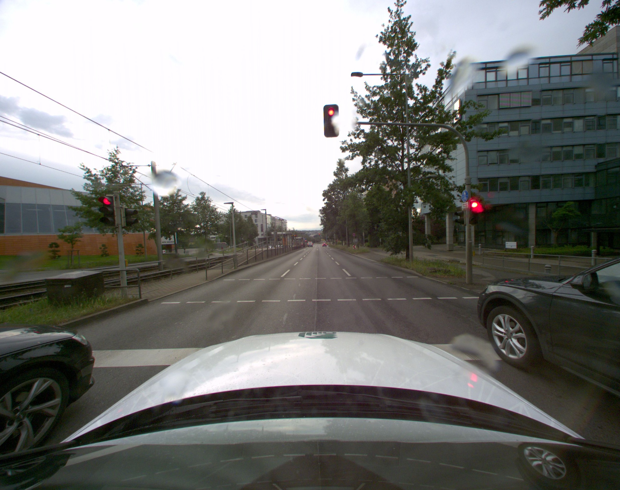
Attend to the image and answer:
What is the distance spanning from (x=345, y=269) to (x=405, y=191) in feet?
18.7

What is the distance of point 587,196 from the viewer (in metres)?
28.6

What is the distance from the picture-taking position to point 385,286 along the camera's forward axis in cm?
817

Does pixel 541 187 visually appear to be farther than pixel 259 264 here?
Yes

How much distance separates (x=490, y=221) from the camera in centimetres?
3433

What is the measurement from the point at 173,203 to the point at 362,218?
32.0m

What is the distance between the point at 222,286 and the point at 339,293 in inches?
179

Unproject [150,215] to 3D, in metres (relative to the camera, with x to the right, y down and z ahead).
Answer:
(-24.35, -4.15, 34.39)

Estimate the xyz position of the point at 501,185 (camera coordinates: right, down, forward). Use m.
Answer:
(27.64, -8.43, 34.28)

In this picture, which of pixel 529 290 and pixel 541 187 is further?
pixel 541 187

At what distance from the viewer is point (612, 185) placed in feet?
87.9

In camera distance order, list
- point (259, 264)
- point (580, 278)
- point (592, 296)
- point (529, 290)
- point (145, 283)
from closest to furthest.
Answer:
point (592, 296) → point (580, 278) → point (529, 290) → point (145, 283) → point (259, 264)

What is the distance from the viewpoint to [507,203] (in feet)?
101

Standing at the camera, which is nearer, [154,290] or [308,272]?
[154,290]

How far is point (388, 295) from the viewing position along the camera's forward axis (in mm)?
6812

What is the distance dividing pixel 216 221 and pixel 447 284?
5167cm

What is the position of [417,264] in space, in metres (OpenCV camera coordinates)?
(5.89, 1.15, 13.26)

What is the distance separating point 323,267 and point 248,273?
4937mm

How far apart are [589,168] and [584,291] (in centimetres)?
4192

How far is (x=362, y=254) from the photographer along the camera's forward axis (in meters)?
30.3

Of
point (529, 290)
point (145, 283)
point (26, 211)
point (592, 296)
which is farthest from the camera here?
point (26, 211)

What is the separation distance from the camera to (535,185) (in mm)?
28848

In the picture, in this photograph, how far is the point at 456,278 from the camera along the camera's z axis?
9691 mm
